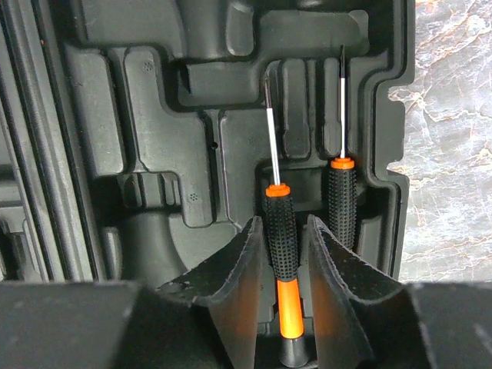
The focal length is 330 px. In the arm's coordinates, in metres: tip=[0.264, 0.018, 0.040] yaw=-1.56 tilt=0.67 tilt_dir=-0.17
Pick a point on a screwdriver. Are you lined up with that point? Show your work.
Screwdriver: at (279, 209)
Where the gripper would land if lowered straight down: (285, 223)
Gap right in the image ≈ -0.003 m
Gap up in the image ≈ 0.007 m
Image right, in the arm's axes = (cos(yaw), sin(yaw)) = (cos(-1.56), sin(-1.56)) = (0.011, -1.000)
Image up, in the arm's axes = (-sin(yaw), cos(yaw)) = (1.000, 0.011)
Move = gap right · image right + gap up · image up = -0.003 · (0.011, -1.000) + 0.007 · (1.000, 0.011) = (0.007, 0.003) m
Goal = tip + move = (0.264, 0.018) + (0.007, 0.003) = (0.271, 0.021) m
Length of the move = √(0.007² + 0.003²) = 0.008 m
Lined up (within 0.02 m)? 0.008 < 0.02, so yes
